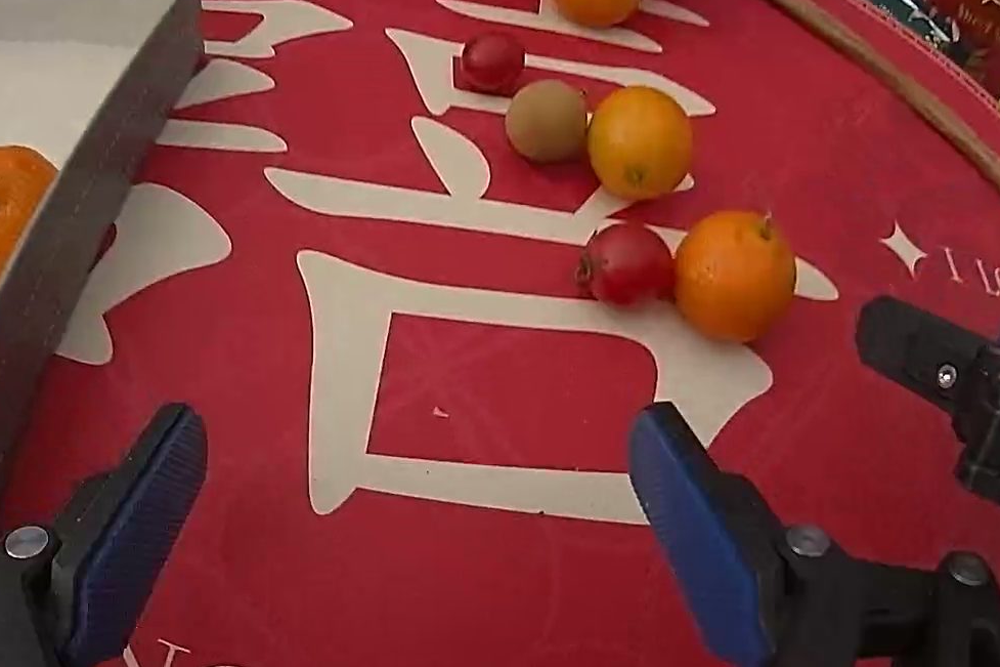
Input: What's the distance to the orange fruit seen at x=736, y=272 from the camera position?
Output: 14 centimeters
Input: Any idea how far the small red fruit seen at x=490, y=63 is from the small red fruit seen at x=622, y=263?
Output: 9 centimeters
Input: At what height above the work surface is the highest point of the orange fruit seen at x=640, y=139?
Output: 3 centimeters
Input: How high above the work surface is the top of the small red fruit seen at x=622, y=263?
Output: 2 centimeters
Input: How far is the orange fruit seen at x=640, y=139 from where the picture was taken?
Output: 17 centimeters
